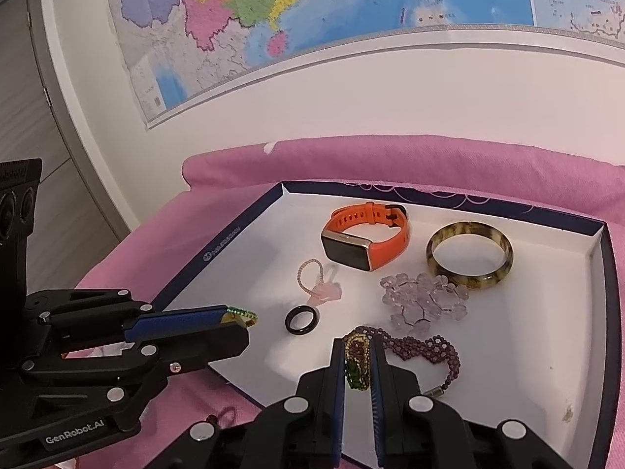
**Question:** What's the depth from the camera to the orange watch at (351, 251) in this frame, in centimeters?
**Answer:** 21 centimeters.

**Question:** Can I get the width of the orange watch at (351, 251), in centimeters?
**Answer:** Something like 6 centimeters.

